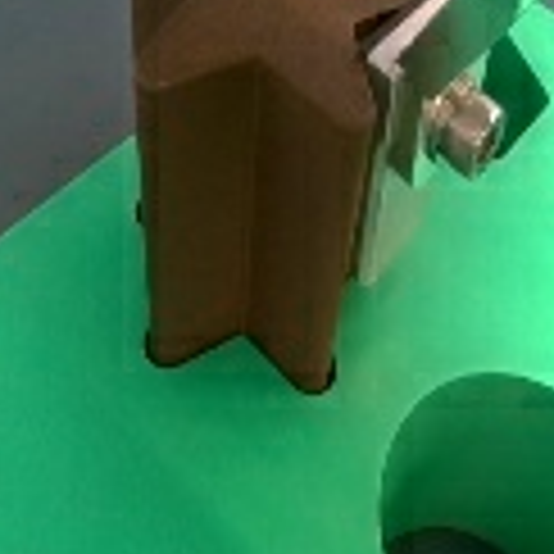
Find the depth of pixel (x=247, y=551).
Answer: 12.0 centimetres from the camera.
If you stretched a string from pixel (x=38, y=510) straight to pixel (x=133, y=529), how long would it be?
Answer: approx 1.7 centimetres
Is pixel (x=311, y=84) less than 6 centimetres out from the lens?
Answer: No.
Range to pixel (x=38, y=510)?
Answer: Roughly 12.2 centimetres from the viewpoint.
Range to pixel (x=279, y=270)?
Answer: Approximately 12.7 centimetres.
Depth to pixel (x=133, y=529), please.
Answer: 12.1 centimetres from the camera.
